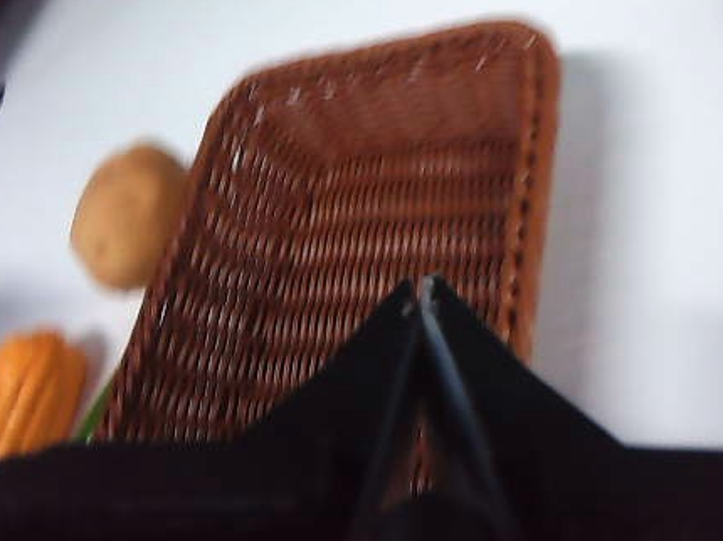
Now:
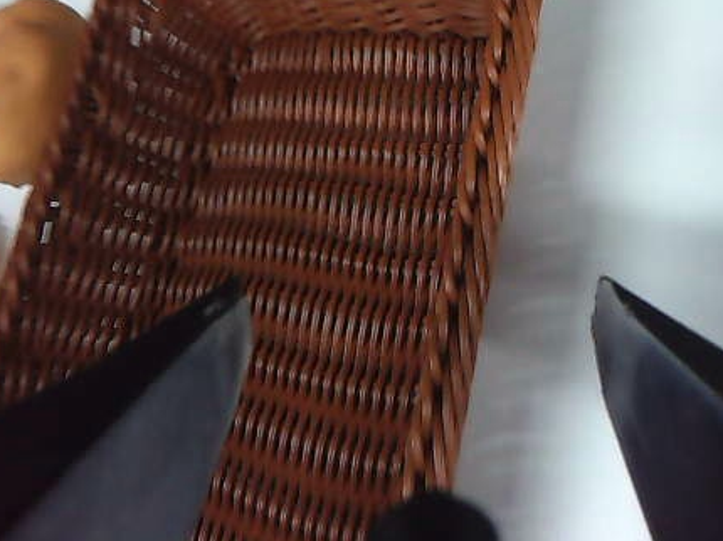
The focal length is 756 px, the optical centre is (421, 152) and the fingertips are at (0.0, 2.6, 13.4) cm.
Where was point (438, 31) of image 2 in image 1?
[478, 136]
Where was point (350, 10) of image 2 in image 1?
[406, 128]
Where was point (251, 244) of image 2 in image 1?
[331, 321]
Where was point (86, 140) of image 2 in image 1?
[197, 239]
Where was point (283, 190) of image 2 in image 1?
[357, 275]
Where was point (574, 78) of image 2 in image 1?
[589, 169]
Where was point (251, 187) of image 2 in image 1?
[329, 276]
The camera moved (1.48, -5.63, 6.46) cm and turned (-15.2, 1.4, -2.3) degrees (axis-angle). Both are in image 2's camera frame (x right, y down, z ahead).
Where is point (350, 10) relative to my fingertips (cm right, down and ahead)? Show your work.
Same point in image 1: (406, 128)
Lens distortion: small
Without the rotation = (406, 128) rotated by (15.2, -1.4, 2.3) degrees = (391, -80)
Shift in y = -80 - 10 = -90 px
Pixels from centre = -80 - 152 = -232 px
Depth = (focal length * move down - pixels from centre * move ahead) / shift = (756 * (-5.63) - (-232) * 6.46) / (-90) = (-4256.28 - (-1498.72)) / (-90) = -2757.56 / (-90) = 30.6 cm
Right of the camera = (x - centre x) * depth / focal length = (350 - 421) * 30.6 / 756 = -2.9 cm
Down from the camera = (y - centre y) * depth / focal length = (10 - 152) * 30.6 / 756 = -5.7 cm
Offset = (right, down, depth) - fingertips = (-2.9, -5.7, 30.6) - (0.0, 2.6, 13.4) = (-2.9, -8.3, 17.2) cm
Between the fingers? no
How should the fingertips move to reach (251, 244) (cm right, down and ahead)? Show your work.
Same point in image 1: (331, 321)
Lens distortion: small
Without the rotation = (331, 321) rotated by (15.2, -1.4, 2.3) degrees = (312, 114)
Shift in y = 114 - 244 = -130 px
Pixels from centre = 114 - 152 = -38 px
Depth = (focal length * move down - pixels from centre * move ahead) / shift = (756 * (-5.63) - (-38) * 6.46) / (-130) = (-4256.28 - (-245.48)) / (-130) = -4010.8 / (-130) = 30.9 cm
Right of the camera = (x - centre x) * depth / focal length = (251 - 421) * 30.9 / 756 = -6.9 cm
Down from the camera = (y - centre y) * depth / focal length = (244 - 152) * 30.9 / 756 = 3.8 cm
Offset = (right, down, depth) - fingertips = (-6.9, 3.8, 30.9) - (0.0, 2.6, 13.4) = (-6.9, 1.2, 17.5) cm
Between the fingers? no
